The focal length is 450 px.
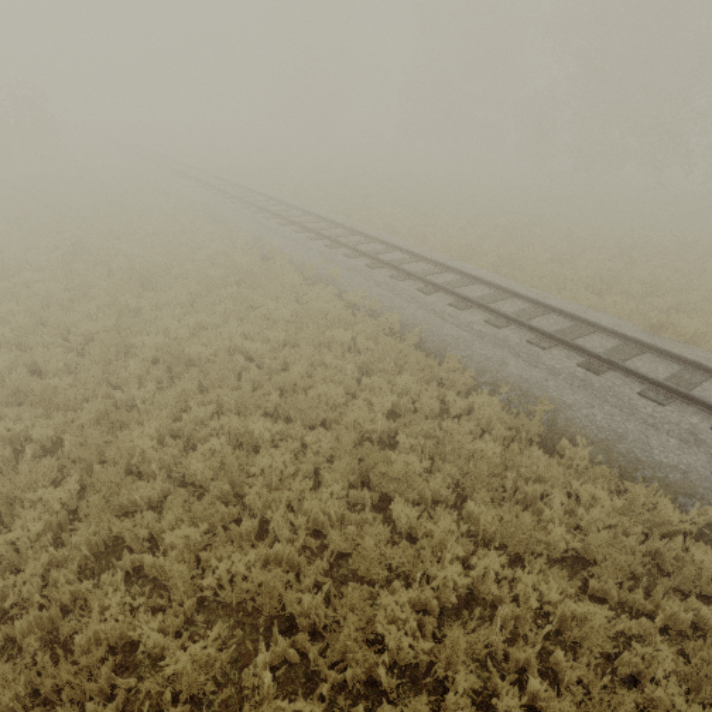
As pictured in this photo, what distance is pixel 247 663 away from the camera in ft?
15.3

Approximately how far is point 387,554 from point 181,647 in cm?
248

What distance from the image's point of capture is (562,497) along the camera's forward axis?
6.78m

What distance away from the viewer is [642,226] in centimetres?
2292

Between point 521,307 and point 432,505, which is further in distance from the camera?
point 521,307

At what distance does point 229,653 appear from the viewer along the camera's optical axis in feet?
14.4

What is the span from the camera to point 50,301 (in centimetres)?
1189

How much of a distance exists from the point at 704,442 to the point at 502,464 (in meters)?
3.38

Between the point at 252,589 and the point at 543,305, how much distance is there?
33.8 ft

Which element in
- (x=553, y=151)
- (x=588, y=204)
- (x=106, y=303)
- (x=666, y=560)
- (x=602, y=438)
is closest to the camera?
(x=666, y=560)

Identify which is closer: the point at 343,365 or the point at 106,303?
the point at 343,365

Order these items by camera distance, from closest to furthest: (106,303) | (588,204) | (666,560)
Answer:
(666,560)
(106,303)
(588,204)

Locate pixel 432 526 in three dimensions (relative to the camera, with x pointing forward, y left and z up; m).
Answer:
(5.79, -0.97, -2.19)

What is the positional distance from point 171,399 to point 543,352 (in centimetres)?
775

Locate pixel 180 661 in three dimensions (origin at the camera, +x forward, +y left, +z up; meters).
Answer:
(4.15, 1.70, -2.94)

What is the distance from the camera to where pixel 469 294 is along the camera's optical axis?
1302 cm

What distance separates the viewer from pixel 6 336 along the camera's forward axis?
969cm

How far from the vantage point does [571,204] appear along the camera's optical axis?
27822 mm

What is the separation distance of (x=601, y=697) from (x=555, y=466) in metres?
2.99

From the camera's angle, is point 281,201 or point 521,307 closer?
point 521,307

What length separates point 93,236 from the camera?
17078 mm
